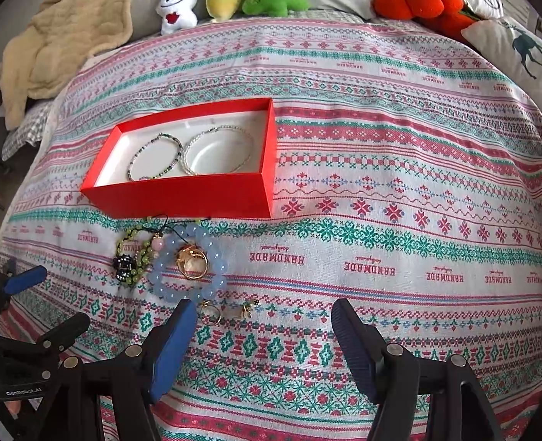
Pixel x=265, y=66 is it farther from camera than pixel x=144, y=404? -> Yes
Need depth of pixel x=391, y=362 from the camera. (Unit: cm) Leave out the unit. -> 6.1
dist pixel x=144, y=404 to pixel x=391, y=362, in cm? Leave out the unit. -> 8.0
